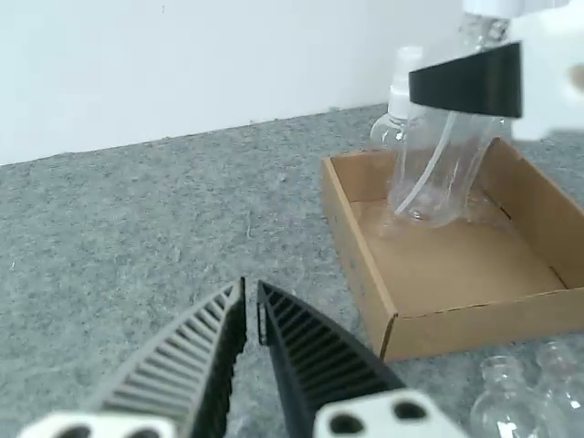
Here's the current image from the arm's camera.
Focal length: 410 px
How much further from the lens than the held bottle seen at (436, 172) is the white wall seen at (182, 56), in cm? Answer in JSON. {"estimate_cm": 18.0}
How much further from the lens than the point at (183, 372) is the point at (472, 319), in cm? Answer in JSON. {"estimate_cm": 14.1}
How much further from the lens than the box seen at (359, 247) is the point at (192, 259), in cm? Answer in JSON. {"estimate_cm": 6.7}
How much further from the lens than the point at (361, 369) is the point at (301, 88), in cm? Answer in JSON. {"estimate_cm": 37.5}
Tell me the distance between the camera and the point at (277, 161). Measure in cm. Answer in JSON. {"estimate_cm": 41.7}
Need depth of the point at (334, 31) from the camera. Measure in cm. Answer in JSON. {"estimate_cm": 43.4}
I'm wondering how far the point at (301, 88) is from the held bottle seen at (436, 172). Measure in cm. Answer in JSON. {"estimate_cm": 27.6}
